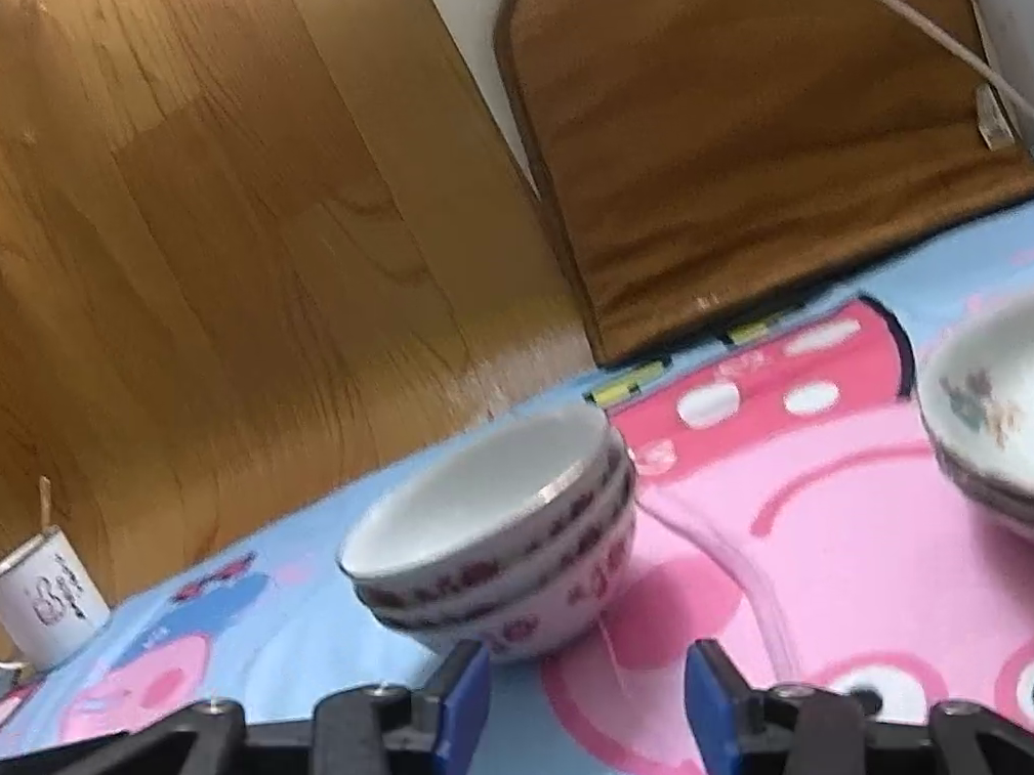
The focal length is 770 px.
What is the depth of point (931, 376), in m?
0.20
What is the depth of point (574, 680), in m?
0.22
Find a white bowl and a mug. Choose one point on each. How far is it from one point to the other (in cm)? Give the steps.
White bowl: pixel (459, 547), depth ≈ 18.7 cm
Mug: pixel (43, 598), depth ≈ 46.0 cm
Offset across the image ≈ 37.7 cm
Depth offset = 46.0 - 18.7 = 27.3 cm
Straight-line distance = √(offset across the image² + depth offset²) = √(37.7² + 27.3²) = 46.5 cm
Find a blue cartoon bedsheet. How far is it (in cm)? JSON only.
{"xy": [812, 469], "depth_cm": 25.6}
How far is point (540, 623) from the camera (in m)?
0.20
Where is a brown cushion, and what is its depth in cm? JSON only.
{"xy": [733, 127], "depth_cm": 49.7}
